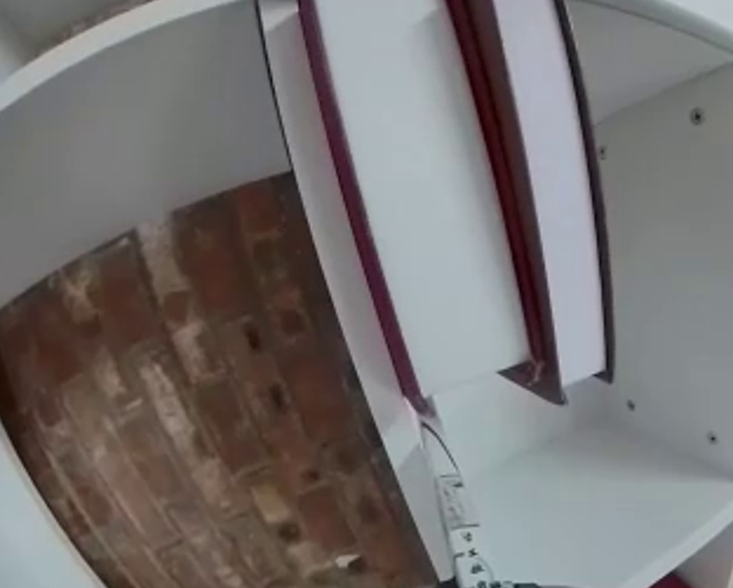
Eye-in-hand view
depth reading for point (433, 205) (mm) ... 119
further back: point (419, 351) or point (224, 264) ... point (224, 264)
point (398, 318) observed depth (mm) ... 119
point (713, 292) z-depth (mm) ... 233
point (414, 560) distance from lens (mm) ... 447
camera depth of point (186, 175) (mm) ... 298
